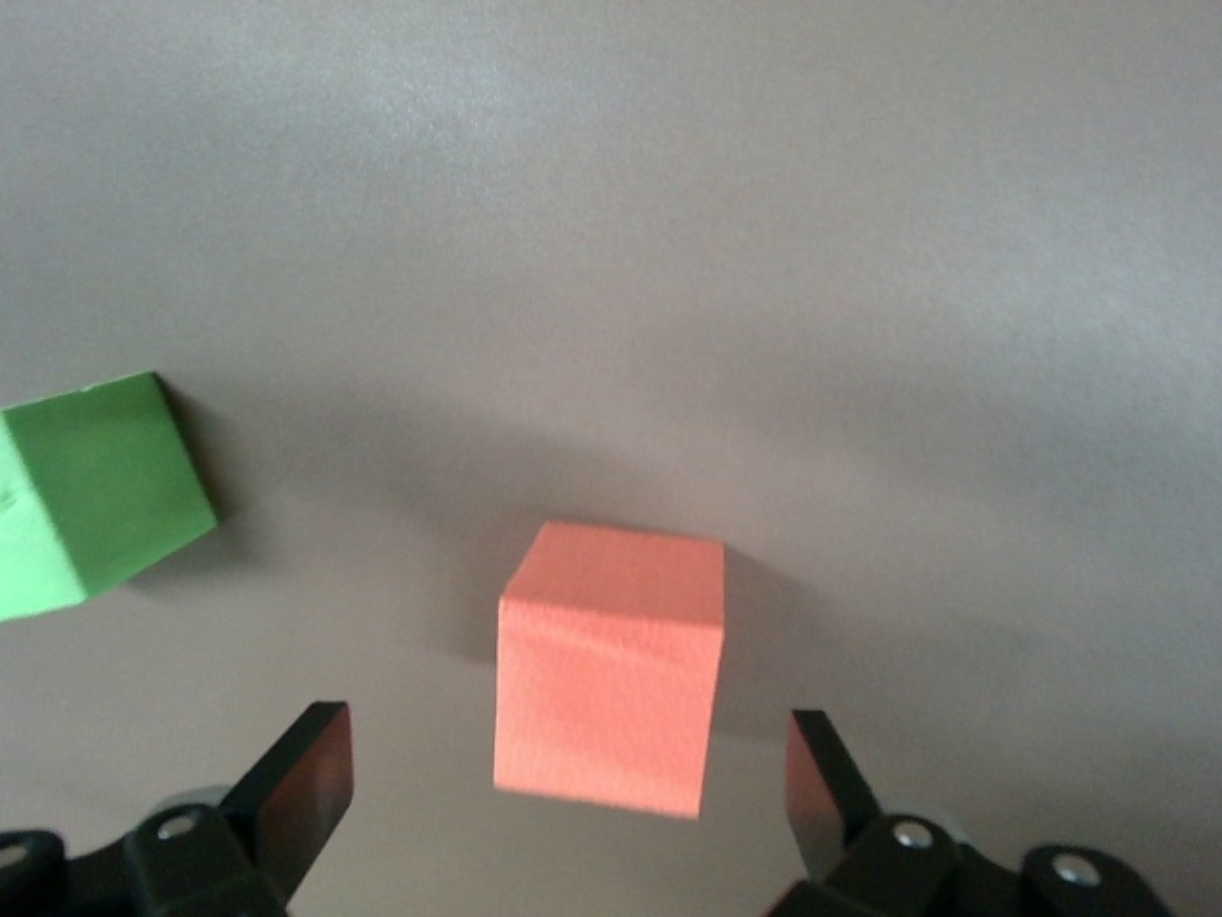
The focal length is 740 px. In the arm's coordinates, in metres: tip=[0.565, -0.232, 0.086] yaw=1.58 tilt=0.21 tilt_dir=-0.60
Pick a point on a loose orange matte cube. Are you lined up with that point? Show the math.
Loose orange matte cube: pixel (611, 671)
Going straight down, the gripper lands at: (592, 670)
Error right in the picture: about 0.005 m
Error up in the picture: about 0.000 m
Picture right, in the arm's axes = (cos(yaw), sin(yaw)) = (cos(1.58), sin(1.58)) = (-0.009, 1.000)
Picture up, in the arm's axes = (-sin(yaw), cos(yaw)) = (-1.000, -0.009)
Move = error right * picture right + error up * picture up = 0.005 * (-0.009, 1.000) + 0.000 * (-1.000, -0.009) = (0.000, 0.005) m
Goal = tip + move = (0.565, -0.232) + (0.000, 0.005) = (0.565, -0.227) m
Length of the move = sqrt(0.000^2 + 0.005^2) = 0.005 m
Lined up (within 0.02 m)? 0.005 < 0.02, so yes
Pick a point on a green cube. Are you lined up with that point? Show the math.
Green cube: pixel (94, 493)
Going straight down, the gripper lands at: (592, 670)
Error right in the picture: about -0.155 m
Error up in the picture: about 0.040 m
Picture right, in the arm's axes = (cos(yaw), sin(yaw)) = (cos(1.58), sin(1.58)) = (-0.009, 1.000)
Picture up, in the arm's axes = (-sin(yaw), cos(yaw)) = (-1.000, -0.009)
Move = error right * picture right + error up * picture up = -0.155 * (-0.009, 1.000) + 0.040 * (-1.000, -0.009) = (-0.039, -0.155) m
Goal = tip + move = (0.565, -0.232) + (-0.039, -0.155) = (0.526, -0.387) m
Length of the move = sqrt((-0.039)^2 + (-0.155)^2) = 0.160 m
Lined up (within 0.02 m)? 0.160 >= 0.02, so no
